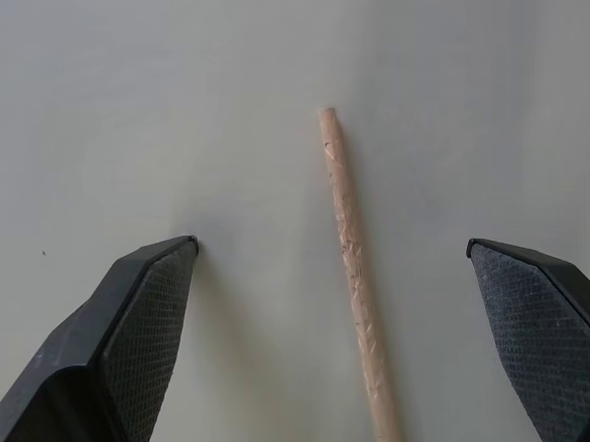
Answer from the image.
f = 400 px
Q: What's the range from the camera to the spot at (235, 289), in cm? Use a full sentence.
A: From where the picture was taken, the spot at (235, 289) is about 11 cm away.
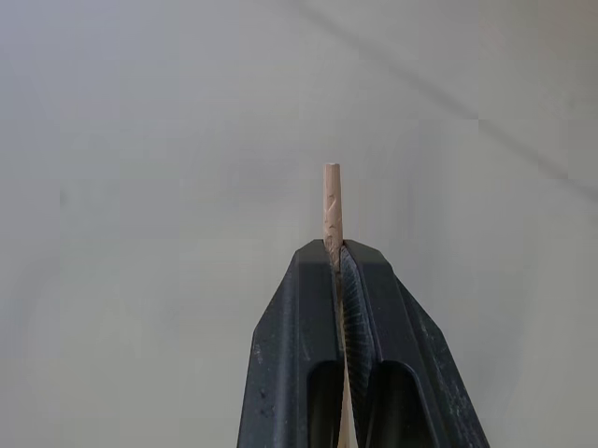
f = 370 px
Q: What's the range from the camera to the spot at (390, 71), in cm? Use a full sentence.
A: From where the picture was taken, the spot at (390, 71) is about 16 cm away.
